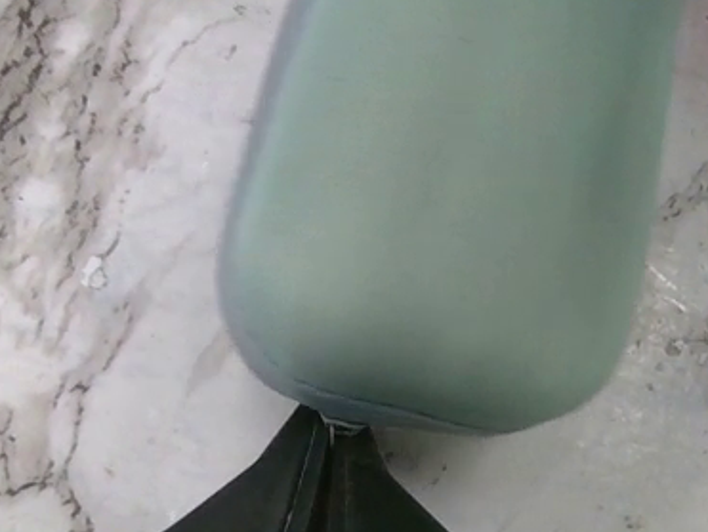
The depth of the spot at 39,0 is 187 mm.
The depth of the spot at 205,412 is 157 mm.
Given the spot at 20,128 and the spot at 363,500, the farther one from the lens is the spot at 20,128.
